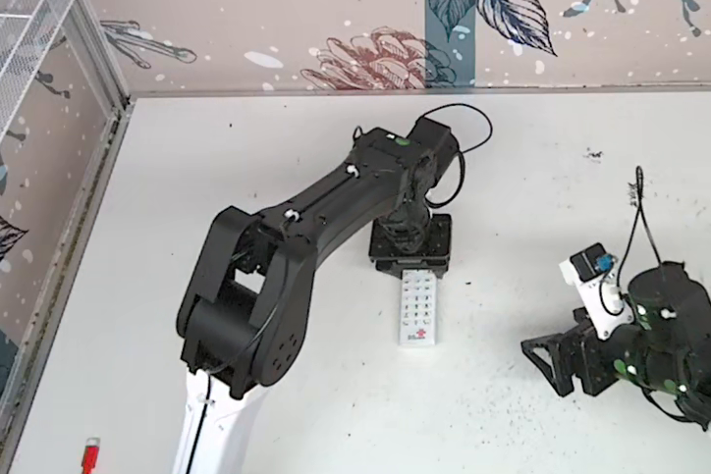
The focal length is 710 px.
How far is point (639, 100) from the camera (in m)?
1.268
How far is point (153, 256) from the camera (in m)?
1.042
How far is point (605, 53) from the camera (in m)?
1.241
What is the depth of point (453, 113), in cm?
89.2
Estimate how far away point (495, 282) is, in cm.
100.5
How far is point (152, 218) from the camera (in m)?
1.096
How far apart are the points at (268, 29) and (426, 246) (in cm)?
53.0
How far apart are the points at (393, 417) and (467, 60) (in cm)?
62.6
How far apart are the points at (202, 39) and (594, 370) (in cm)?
85.5
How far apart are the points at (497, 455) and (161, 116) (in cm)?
80.5
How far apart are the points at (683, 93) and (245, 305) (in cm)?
93.6
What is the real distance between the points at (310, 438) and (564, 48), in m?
0.754
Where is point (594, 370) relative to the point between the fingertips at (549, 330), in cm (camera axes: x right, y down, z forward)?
2.8, 1.6, -10.4
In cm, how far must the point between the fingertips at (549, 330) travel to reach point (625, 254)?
15.7
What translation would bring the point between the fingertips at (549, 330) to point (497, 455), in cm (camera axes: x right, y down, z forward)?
-6.0, 15.3, 1.1
